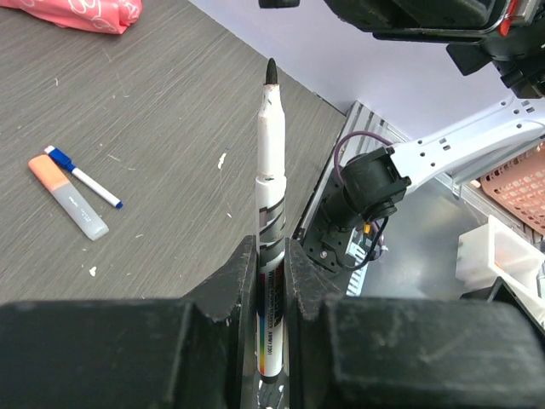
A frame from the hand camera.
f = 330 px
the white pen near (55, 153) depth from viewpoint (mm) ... 396
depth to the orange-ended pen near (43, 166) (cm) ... 37.9
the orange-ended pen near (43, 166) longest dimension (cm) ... 11.7
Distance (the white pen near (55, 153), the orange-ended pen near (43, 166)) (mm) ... 24
